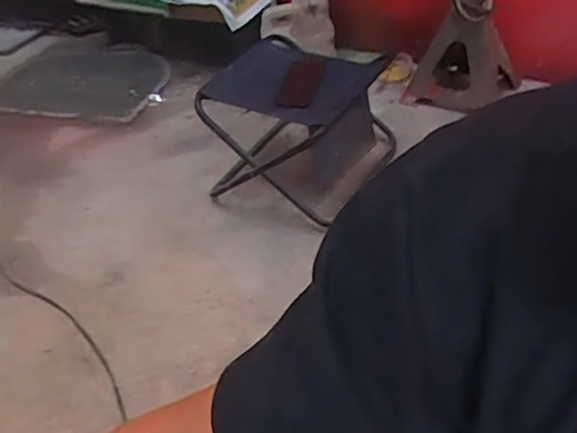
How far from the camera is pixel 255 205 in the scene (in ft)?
4.270

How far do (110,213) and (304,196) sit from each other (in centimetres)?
45.5

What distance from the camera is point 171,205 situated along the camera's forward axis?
1324 mm

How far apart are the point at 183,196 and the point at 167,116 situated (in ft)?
1.055

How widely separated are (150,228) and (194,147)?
31.3 cm

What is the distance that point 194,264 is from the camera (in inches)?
46.84

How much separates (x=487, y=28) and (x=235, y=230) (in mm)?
782

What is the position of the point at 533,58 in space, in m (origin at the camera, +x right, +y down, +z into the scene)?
(0.630, -0.407, 1.497)

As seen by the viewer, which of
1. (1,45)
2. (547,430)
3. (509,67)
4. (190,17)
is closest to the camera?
(547,430)

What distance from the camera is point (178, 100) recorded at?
1641mm

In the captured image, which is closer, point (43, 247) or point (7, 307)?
point (7, 307)

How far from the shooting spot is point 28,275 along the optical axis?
1180mm

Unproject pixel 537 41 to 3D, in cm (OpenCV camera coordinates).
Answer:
(62.8, -44.1, 146.9)

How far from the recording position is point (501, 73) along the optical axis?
1.448 meters

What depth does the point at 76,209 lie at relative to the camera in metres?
1.343

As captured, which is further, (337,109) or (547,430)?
(337,109)

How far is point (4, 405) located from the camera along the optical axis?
0.993 metres

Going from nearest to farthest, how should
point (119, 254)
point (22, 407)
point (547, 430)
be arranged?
point (547, 430) → point (22, 407) → point (119, 254)

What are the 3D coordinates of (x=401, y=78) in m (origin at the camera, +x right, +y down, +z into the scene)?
(0.319, -0.391, 1.646)

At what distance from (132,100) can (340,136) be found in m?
0.761

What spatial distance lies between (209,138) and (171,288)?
51.5 centimetres

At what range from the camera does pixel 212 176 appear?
141.2 cm

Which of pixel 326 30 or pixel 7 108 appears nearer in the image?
pixel 326 30
